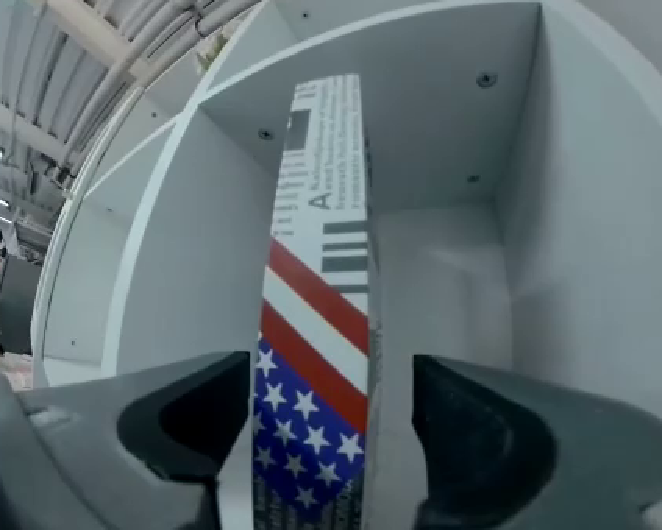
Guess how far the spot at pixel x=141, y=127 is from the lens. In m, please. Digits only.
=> 0.444
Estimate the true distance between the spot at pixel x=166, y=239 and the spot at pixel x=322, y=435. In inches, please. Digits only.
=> 6.2
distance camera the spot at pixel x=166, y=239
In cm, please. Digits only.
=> 14.8
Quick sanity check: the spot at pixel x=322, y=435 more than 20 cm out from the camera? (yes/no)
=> No
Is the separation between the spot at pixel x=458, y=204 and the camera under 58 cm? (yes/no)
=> Yes
